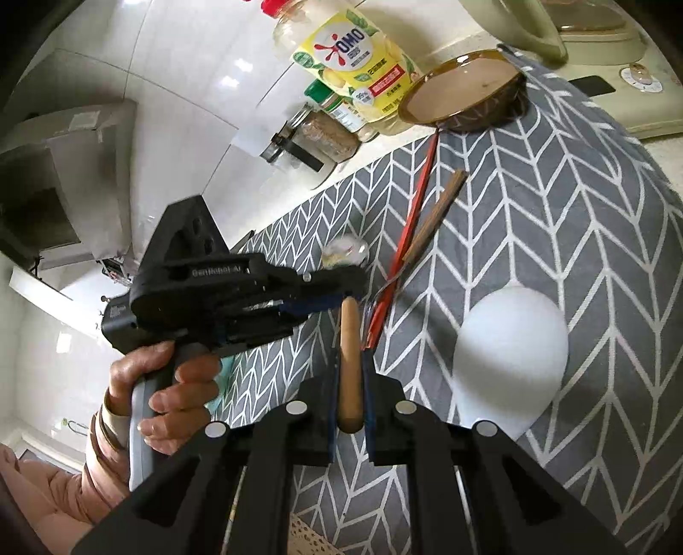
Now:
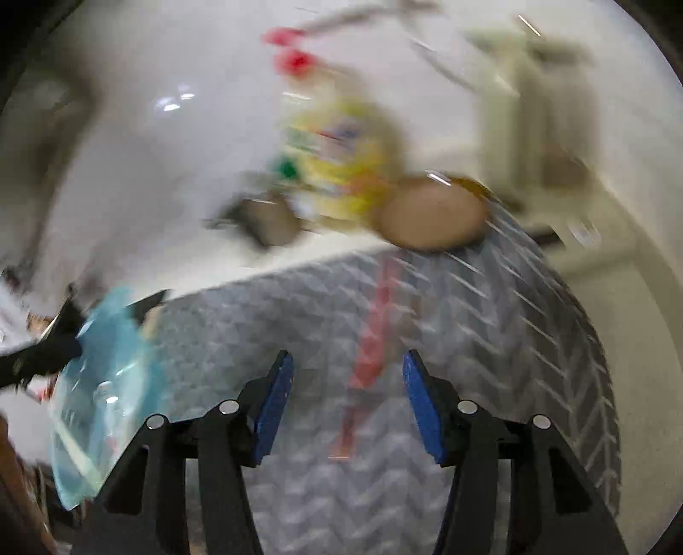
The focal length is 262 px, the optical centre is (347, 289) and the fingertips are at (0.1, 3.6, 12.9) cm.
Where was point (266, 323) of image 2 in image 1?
[327, 233]
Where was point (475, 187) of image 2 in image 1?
[496, 54]
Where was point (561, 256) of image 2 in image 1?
[616, 105]
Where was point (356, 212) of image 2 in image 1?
[392, 109]
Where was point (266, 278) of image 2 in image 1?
[327, 193]
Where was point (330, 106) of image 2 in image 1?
[326, 21]
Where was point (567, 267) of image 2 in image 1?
[628, 119]
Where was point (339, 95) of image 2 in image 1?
[328, 10]
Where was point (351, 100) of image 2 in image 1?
[343, 10]
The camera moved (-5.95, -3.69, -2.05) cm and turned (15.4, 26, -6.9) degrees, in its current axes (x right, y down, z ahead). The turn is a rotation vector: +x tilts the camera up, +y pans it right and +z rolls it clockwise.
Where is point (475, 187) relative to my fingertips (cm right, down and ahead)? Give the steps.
Match in image 1: (496, 54)
Lens distortion: too large to triangulate
Depth ≈ 26.7 cm
Right of the camera ≈ 15.2 cm
Down from the camera ≈ -12.0 cm
Offset = (right, down, depth) - fingertips = (15.2, -12.0, 26.7) - (0.1, 3.6, 12.9) = (15.1, -15.6, 13.8) cm
Between the fingers? no
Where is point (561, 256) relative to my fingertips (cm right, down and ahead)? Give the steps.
Match in image 1: (616, 105)
Lens distortion: too large to triangulate
Depth ≈ 17.5 cm
Right of the camera ≈ 19.1 cm
Down from the camera ≈ -2.9 cm
Offset = (right, down, depth) - fingertips = (19.1, -2.9, 17.5) - (0.1, 3.6, 12.9) = (19.0, -6.5, 4.6) cm
Between the fingers? no
